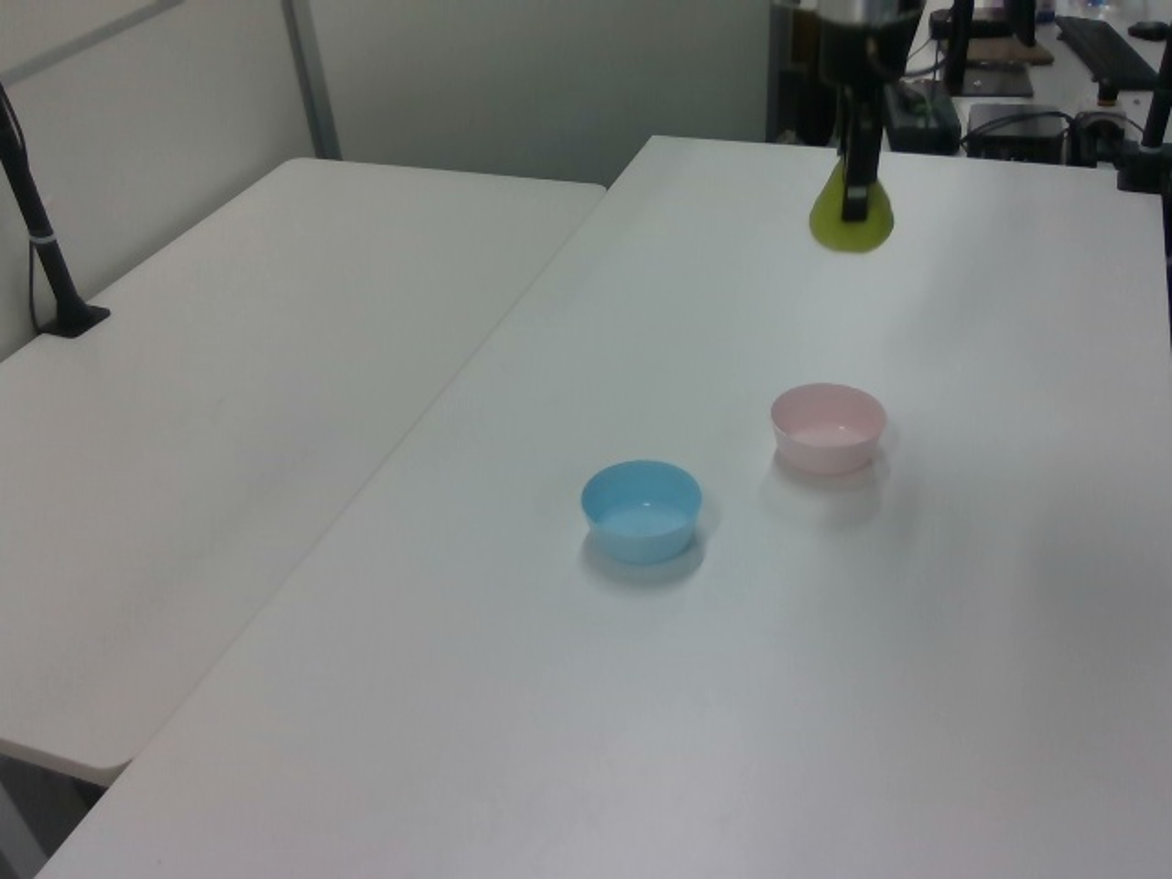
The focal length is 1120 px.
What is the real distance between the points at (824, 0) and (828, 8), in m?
0.007
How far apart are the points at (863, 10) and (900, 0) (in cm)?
3.0
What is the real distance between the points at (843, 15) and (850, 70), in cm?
4.7
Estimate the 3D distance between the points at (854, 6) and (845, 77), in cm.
6.1
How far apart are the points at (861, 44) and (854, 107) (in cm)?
5.2
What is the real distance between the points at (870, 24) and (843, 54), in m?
0.031
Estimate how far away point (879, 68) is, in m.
0.948
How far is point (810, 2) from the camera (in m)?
0.953
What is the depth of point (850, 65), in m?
0.950
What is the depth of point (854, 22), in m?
0.936
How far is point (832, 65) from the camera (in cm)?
96.2
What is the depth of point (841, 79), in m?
0.961
